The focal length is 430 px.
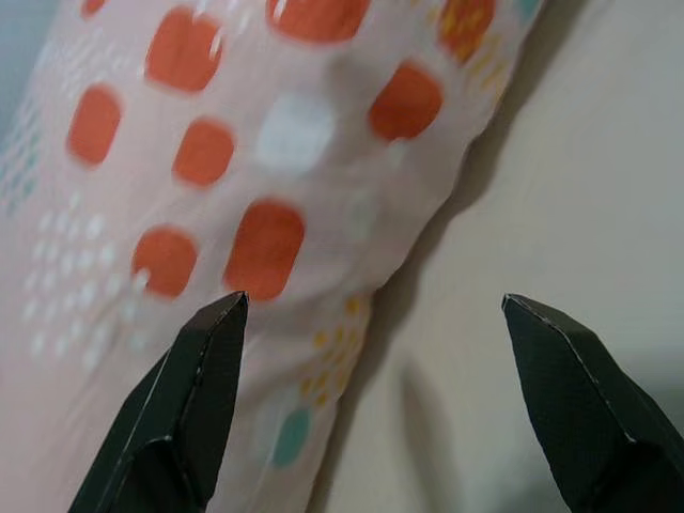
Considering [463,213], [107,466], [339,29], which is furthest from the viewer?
[463,213]

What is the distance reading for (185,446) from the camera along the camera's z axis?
0.068 meters

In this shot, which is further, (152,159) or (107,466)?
(152,159)

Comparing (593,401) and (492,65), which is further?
(492,65)

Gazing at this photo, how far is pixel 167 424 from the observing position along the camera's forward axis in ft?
0.217

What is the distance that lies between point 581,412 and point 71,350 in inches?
6.46

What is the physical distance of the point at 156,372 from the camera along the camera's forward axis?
76 mm

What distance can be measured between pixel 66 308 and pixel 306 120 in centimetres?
11.4

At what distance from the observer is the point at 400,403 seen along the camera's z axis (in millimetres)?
200

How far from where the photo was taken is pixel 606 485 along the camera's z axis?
0.072 m

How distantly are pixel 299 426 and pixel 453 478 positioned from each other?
6.5 centimetres

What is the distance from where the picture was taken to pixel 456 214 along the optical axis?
208 millimetres

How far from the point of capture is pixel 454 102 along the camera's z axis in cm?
17.0

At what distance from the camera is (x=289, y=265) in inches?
6.20

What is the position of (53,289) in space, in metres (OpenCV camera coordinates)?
(-0.113, 0.015, 0.169)

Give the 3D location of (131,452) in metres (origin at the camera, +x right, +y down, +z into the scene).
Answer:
(-0.031, 0.029, 0.063)

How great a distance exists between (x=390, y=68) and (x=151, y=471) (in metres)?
0.135

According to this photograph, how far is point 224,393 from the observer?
87 mm

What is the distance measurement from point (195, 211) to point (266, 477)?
11.0 cm

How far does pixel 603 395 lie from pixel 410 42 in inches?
4.88

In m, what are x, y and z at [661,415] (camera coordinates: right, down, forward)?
(0.050, 0.026, 0.068)

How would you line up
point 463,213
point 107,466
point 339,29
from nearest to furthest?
point 107,466 → point 339,29 → point 463,213

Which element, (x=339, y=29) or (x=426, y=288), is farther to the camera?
(x=426, y=288)
